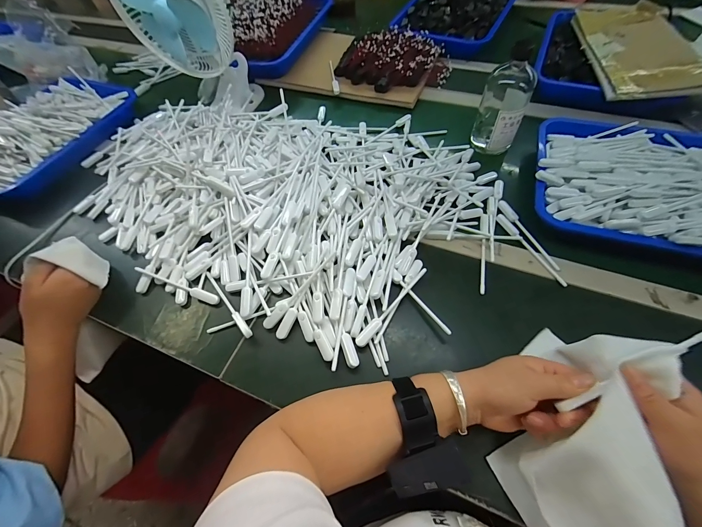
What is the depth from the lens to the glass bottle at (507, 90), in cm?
53.1
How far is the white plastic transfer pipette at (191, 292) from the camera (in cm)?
45.5
